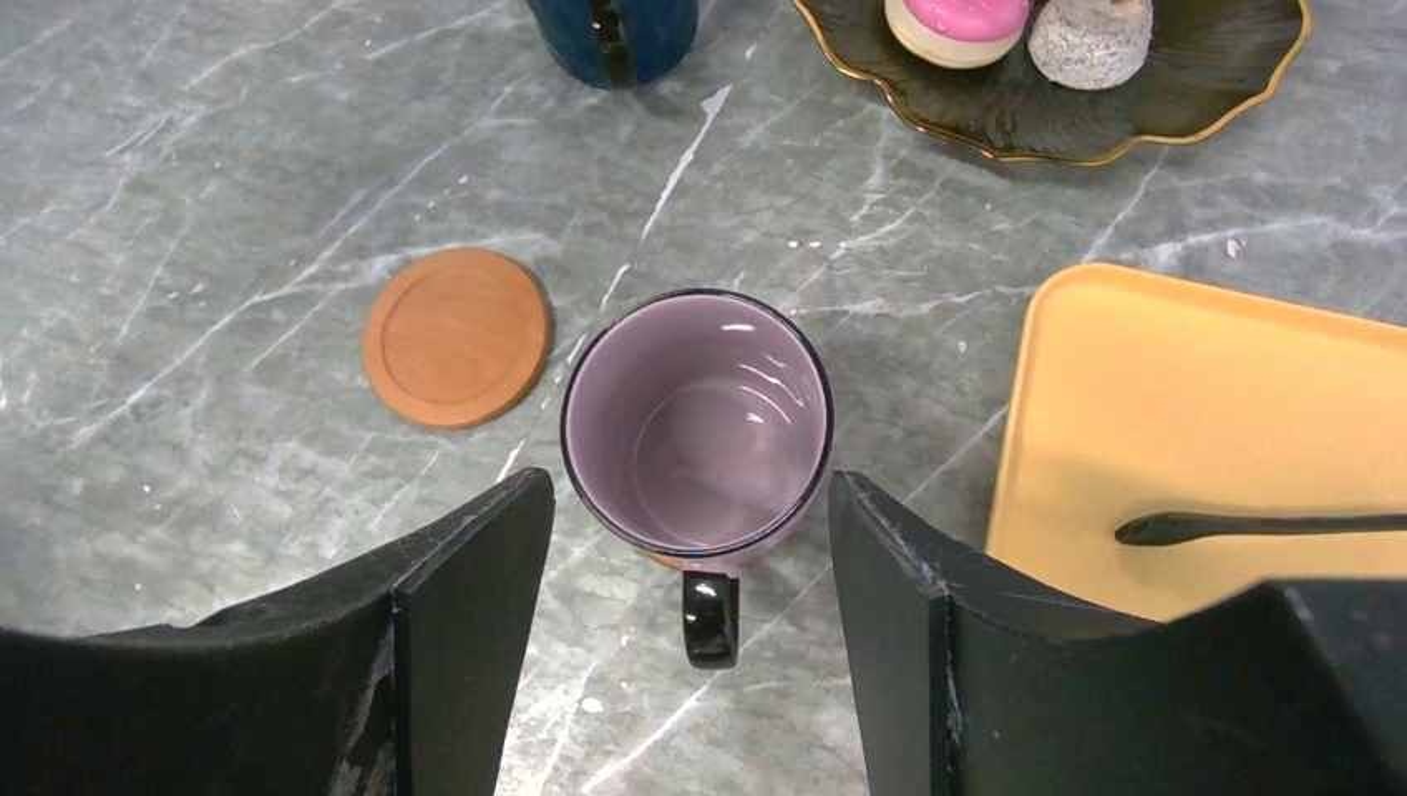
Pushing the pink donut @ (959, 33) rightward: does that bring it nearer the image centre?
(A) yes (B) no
B

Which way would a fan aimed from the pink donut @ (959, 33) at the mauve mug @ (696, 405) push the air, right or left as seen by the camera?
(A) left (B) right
A

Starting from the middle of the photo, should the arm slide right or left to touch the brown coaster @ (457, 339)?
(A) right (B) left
B

